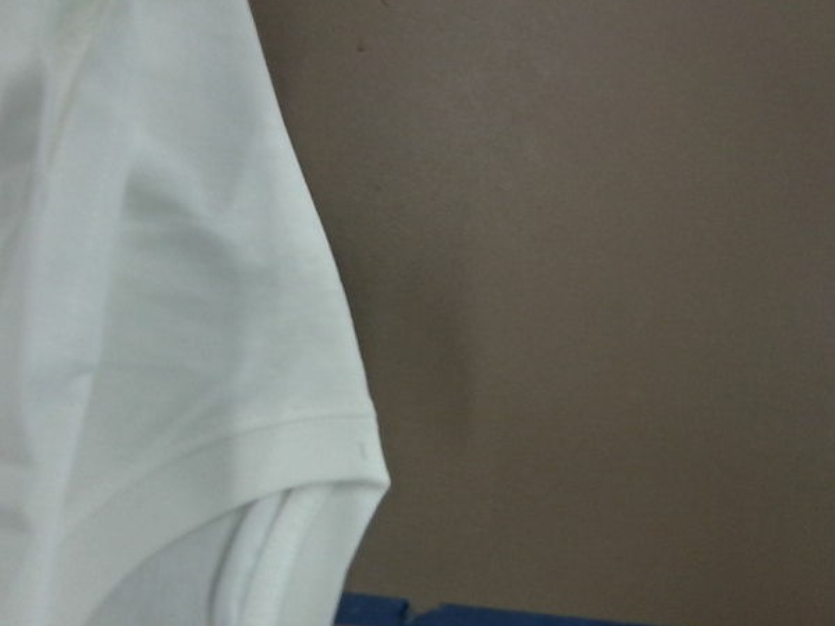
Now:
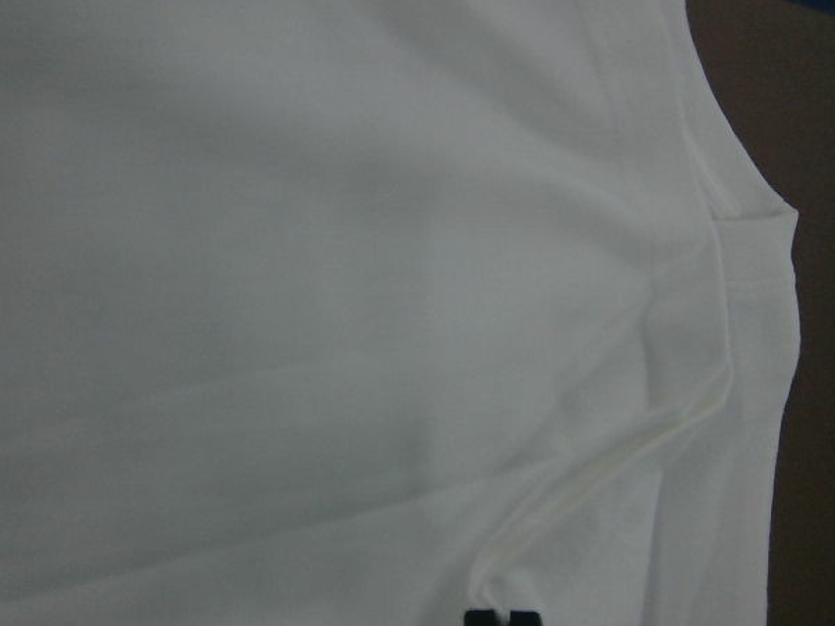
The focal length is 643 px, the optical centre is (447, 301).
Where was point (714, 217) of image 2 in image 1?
out of view
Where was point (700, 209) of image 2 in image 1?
out of view
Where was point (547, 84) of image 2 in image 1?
out of view
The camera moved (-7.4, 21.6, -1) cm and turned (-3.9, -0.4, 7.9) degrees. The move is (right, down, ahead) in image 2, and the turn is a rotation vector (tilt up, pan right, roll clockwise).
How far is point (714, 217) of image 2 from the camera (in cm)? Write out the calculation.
In image 1: out of view, so can't triangulate
Depth by eye ~ 21.6 cm
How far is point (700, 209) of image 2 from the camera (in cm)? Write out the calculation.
In image 1: out of view, so can't triangulate
Depth by eye ~ 21.3 cm
